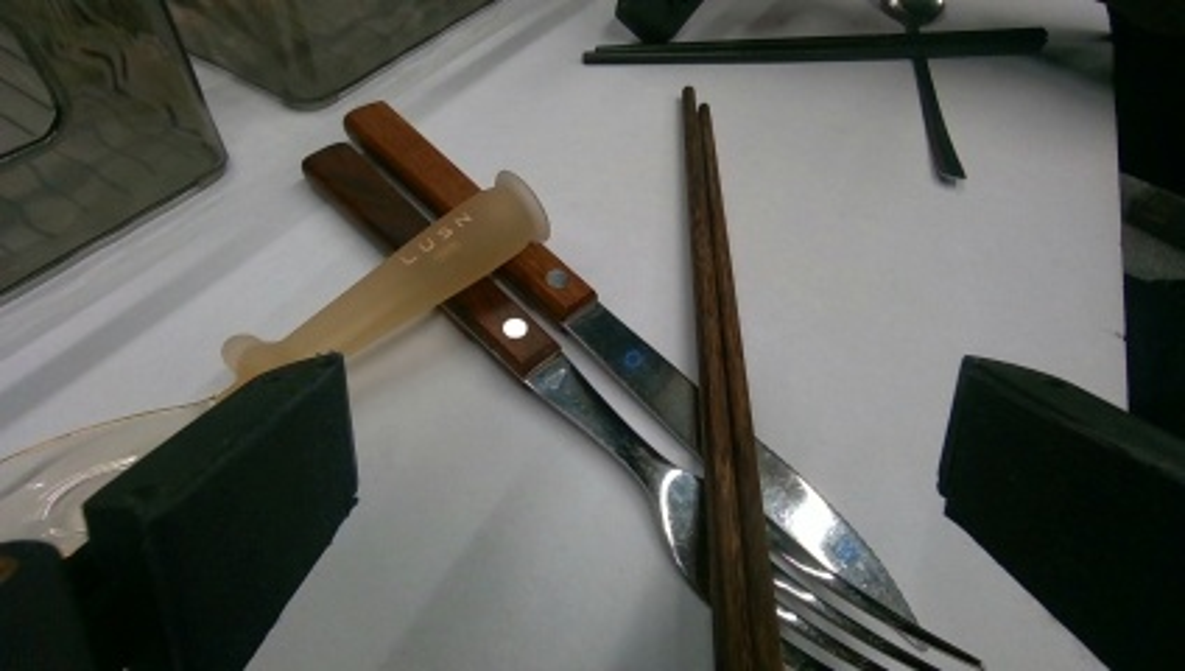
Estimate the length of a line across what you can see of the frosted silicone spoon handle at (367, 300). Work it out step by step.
True span ~ 7.9 cm
Opposite edges: (235, 381), (536, 198)
Apparent span = sqrt((536 - 235)**2 + (381 - 198)**2) = 352 px
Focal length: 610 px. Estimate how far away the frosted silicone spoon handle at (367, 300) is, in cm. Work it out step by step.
Depth = focal length * true span / apparent span = 610 * 7.9 / 352 = 13.7 cm
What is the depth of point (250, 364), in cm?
12.6
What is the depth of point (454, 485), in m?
0.133
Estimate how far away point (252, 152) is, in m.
0.189
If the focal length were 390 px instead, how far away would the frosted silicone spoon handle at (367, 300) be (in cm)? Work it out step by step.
Depth = focal length * true span / apparent span = 390 * 7.9 / 352 = 8.8 cm
